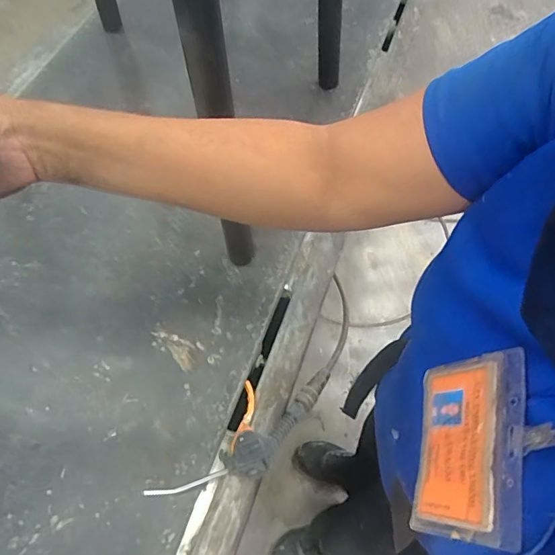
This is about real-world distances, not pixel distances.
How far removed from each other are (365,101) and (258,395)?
0.598 meters

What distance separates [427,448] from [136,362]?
44.5cm

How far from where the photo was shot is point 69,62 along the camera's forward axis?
88.3cm

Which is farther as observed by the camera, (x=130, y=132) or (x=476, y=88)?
(x=130, y=132)

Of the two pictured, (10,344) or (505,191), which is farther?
(10,344)

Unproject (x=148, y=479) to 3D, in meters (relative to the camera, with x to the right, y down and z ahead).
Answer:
(-0.158, 0.248, 0.559)

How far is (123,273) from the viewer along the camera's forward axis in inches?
27.25

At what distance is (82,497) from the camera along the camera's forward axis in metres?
0.552

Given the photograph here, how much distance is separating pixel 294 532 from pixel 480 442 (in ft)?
3.603

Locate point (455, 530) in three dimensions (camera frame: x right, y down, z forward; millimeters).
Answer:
(96, 137, 247)

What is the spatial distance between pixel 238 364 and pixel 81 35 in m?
0.760

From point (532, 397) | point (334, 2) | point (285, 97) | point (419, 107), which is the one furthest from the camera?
point (285, 97)

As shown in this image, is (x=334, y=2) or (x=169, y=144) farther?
(x=334, y=2)

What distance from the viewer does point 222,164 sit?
1.019 ft

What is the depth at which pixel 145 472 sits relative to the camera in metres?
0.564

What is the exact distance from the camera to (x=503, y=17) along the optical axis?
2236 millimetres

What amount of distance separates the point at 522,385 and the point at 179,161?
0.247m

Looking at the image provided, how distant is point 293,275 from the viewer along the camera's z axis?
0.697m

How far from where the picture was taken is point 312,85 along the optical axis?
897 millimetres

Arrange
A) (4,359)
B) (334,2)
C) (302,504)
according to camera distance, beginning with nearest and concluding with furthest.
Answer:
(4,359), (334,2), (302,504)

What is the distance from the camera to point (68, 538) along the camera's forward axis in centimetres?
53.2

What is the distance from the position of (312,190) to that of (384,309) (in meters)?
1.224

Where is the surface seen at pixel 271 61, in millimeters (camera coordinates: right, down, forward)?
(-12, -438, 923)
